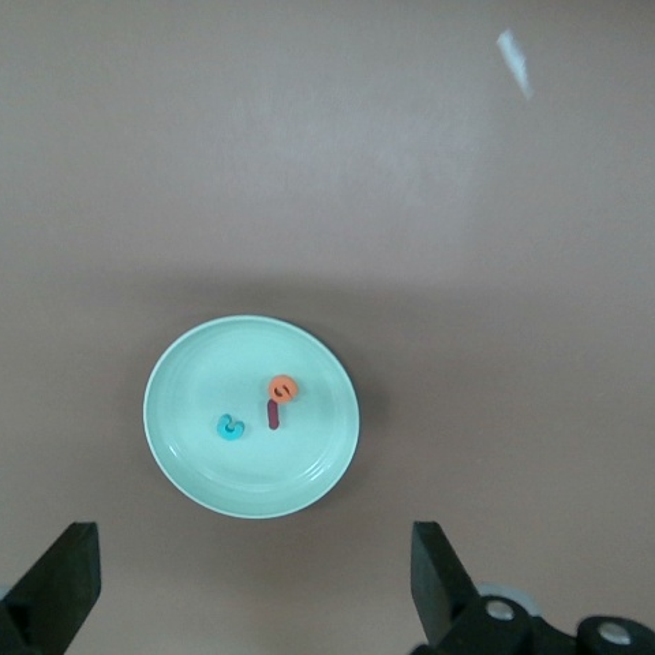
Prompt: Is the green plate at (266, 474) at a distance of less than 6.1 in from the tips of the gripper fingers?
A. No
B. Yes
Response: A

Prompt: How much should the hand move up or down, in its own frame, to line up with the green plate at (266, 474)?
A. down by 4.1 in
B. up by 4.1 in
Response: A

